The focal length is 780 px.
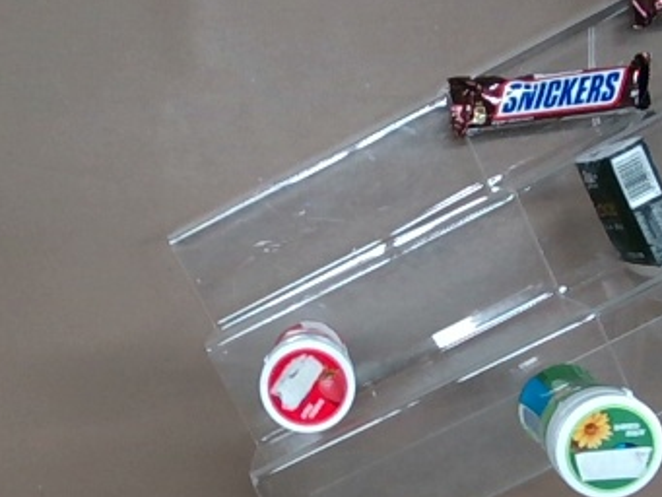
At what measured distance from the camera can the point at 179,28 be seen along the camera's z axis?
56.7cm

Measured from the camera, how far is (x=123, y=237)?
0.58 metres

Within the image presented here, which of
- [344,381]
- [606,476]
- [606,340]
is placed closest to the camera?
[606,476]

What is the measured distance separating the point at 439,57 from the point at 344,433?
0.28 m

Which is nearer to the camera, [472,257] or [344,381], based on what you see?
[344,381]

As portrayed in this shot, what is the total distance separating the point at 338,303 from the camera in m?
0.57

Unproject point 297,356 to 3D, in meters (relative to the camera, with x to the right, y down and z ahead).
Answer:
(-0.018, 0.058, 0.410)

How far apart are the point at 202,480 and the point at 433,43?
0.37 metres

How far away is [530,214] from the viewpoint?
0.57 meters

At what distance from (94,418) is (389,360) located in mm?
233

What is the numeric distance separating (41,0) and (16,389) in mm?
286

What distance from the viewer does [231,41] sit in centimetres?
56.7

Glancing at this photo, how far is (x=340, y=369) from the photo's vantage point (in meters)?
0.41

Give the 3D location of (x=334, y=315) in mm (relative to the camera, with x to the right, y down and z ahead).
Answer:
(3, 50, 574)

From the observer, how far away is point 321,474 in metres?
0.57

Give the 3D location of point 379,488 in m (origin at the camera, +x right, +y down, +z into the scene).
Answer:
(0.036, 0.176, 0.553)

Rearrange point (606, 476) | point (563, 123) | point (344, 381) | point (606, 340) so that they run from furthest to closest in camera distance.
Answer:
1. point (563, 123)
2. point (606, 340)
3. point (344, 381)
4. point (606, 476)

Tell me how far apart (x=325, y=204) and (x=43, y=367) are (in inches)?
9.82

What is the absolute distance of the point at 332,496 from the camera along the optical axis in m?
0.56

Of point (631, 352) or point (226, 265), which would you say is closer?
point (631, 352)

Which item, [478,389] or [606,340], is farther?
[478,389]

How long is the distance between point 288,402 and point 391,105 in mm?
251

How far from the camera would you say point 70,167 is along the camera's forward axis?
0.57m
